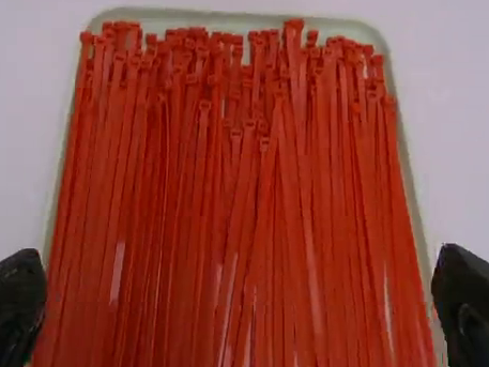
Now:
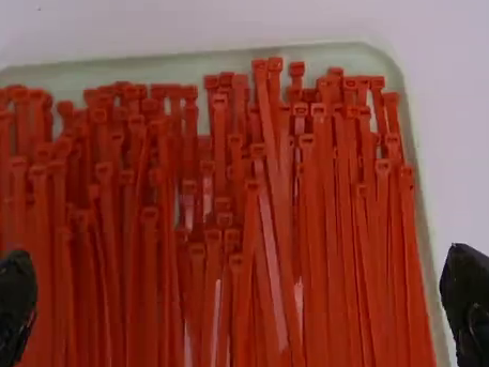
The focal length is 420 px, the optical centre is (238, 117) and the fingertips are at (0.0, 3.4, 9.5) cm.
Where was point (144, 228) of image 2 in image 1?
[200, 113]
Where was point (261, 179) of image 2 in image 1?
[285, 91]
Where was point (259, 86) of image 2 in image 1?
[287, 35]
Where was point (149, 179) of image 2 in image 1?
[207, 81]
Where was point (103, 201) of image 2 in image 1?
[173, 91]
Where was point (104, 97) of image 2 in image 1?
[180, 33]
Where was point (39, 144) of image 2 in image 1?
[134, 51]
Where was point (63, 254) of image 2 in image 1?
[142, 118]
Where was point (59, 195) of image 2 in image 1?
[144, 83]
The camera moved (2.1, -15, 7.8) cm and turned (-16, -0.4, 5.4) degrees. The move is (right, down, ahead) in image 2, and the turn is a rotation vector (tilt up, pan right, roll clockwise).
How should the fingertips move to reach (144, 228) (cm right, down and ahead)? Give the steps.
Match in image 1: (200, 113)
Lens distortion: small
Without the rotation = (200, 113) rotated by (16, 0.4, -5.4) degrees = (196, -4)
Parallax in y = -4 - 228 = -232 px
Pixels from centre = -4 - 117 = -121 px
Depth = (focal length · move down - pixels from centre · move ahead) / parallax = (420 · (-15) - (-121) · 7.8) / (-232) = (-6300 - (-943.8)) / (-232) = -5356.2 / (-232) = 23.1 cm
Right of the camera = (x - centre x) · depth / focal length = (144 - 238) · 23.1 / 420 = -5.2 cm
Down from the camera = (y - centre y) · depth / focal length = (228 - 117) · 23.1 / 420 = 6.1 cm
From the fingertips = (right, down, depth) - fingertips = (-5.2, 6.1, 23.1) - (0.0, 3.4, 9.5) = (-5.2, 2.7, 13.6) cm
Is that point where the fingertips would close? no
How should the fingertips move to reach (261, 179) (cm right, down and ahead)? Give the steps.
Match in image 1: (285, 91)
Lens distortion: small
Without the rotation = (285, 91) rotated by (16, 0.4, -5.4) degrees = (282, -37)
Parallax in y = -37 - 179 = -216 px
Pixels from centre = -37 - 117 = -154 px
Depth = (focal length · move down - pixels from centre · move ahead) / parallax = (420 · (-15) - (-154) · 7.8) / (-216) = (-6300 - (-1201.2)) / (-216) = -5098.8 / (-216) = 23.6 cm
Right of the camera = (x - centre x) · depth / focal length = (261 - 238) · 23.6 / 420 = 1.3 cm
Down from the camera = (y - centre y) · depth / focal length = (179 - 117) · 23.6 / 420 = 3.5 cm
From the fingertips = (right, down, depth) - fingertips = (1.3, 3.5, 23.6) - (0.0, 3.4, 9.5) = (1.3, 0.1, 14.1) cm
Is that point where the fingertips would close? no
